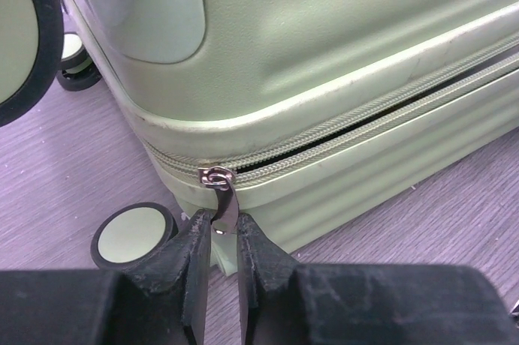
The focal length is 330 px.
<question>For this frame, decide whether the end effector is aligned with the luggage near (x=302, y=104) to within 35 mm.</question>
<answer>no</answer>
<question>How far back from the lens is the luggage near (x=302, y=104)? No need to be exact. Use a full sentence.</question>
<answer>The depth of the luggage near (x=302, y=104) is 111 mm.</answer>
